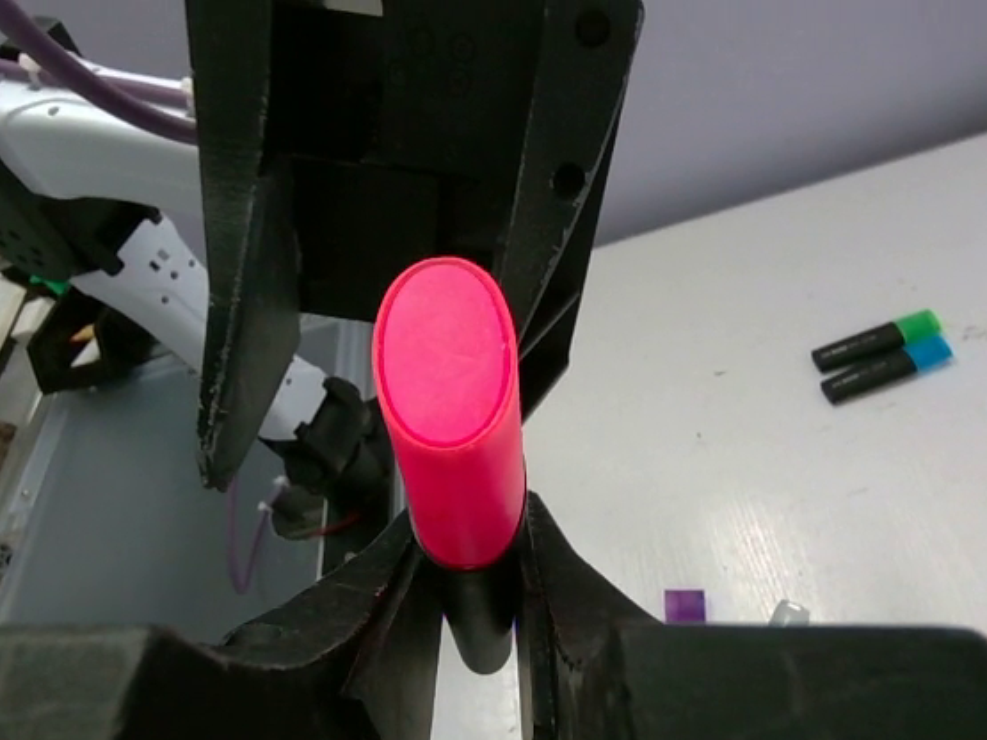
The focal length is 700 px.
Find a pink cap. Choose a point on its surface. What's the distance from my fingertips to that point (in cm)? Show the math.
Where the fingertips would meet: at (479, 505), depth ≈ 14.9 cm
Pink cap: at (445, 349), depth ≈ 8.1 cm
Forward = object depth - fingertip depth = 8.1 - 14.9 = -6.8 cm
Right of the fingertips ≈ -0.1 cm
Down from the fingertips ≈ -2.6 cm
Distance = √(forward² + right² + down²) = √((-6.8)² + (-0.1)² + (-2.6)²) = 7.3 cm
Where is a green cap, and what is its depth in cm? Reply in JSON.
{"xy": [920, 324], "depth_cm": 60.3}
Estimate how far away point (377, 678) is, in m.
0.072
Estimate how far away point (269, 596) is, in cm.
67.3
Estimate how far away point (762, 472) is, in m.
0.592
